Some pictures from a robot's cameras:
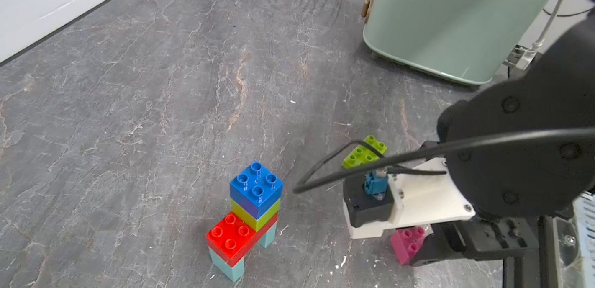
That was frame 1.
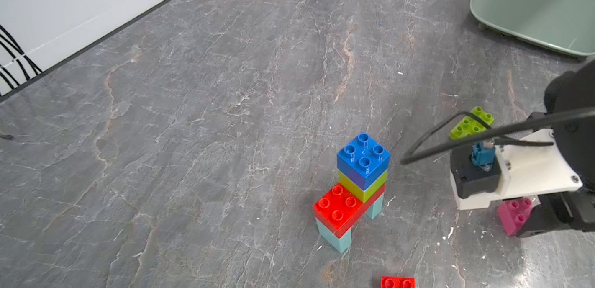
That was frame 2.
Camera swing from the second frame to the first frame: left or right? Right.
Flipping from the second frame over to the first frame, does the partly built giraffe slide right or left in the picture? Left.
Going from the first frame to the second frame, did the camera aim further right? No.
